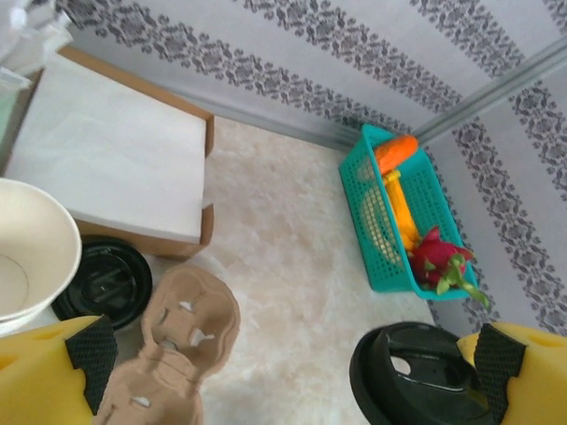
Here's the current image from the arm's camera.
> Determine whether the brown cardboard cup carrier at (191,317) must be displaced right or left in the image frame to align with the gripper.
right
> Toward which side of the image, left or right, must the lid at (110,285) move to be horizontally centred?
right
